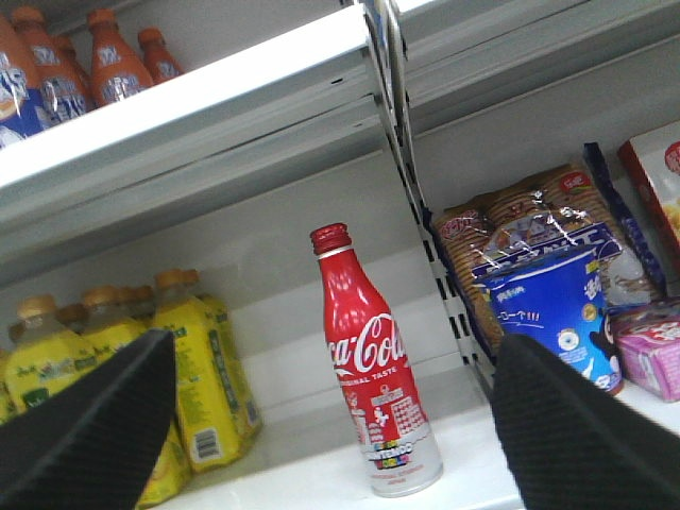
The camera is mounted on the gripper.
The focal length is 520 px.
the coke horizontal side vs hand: right
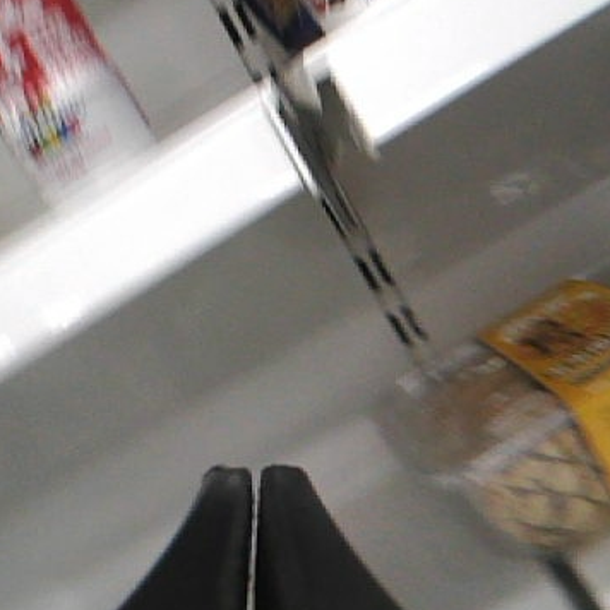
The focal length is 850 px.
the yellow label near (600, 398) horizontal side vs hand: right
